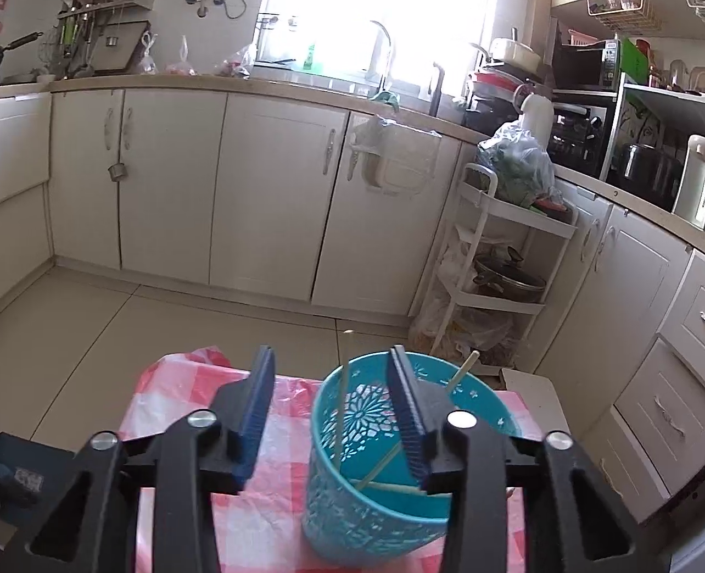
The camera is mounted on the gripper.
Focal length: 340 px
- Which one's nearer, the spot at pixel (228, 238) or the spot at pixel (357, 303)?
- The spot at pixel (228, 238)
- Depth of the spot at pixel (62, 256) from the viewer? I need it in millimetres.
- Around 1004 millimeters
- Tell me the distance from the viewpoint to the spot at pixel (256, 41). I need it in millimetres.
- Around 1181 millimeters
- Camera-to-spot at pixel (470, 318) range? I need it in millimetres.
- Around 1100 millimeters
- Is the camera closer to the spot at pixel (577, 160) than to the spot at pixel (242, 507)? True or false?
- False
- The spot at pixel (470, 318) and the spot at pixel (256, 41): distance? I need it in millimetres.
- Around 1461 millimeters
- How far apart, point to point, are the spot at pixel (357, 303) and the spot at pixel (62, 256)? I need it in millimetres.
- Around 1228 millimeters
- What distance separates the spot at pixel (577, 160) from the spot at pixel (242, 507)? I need it in millimetres.
- Around 1448 millimeters
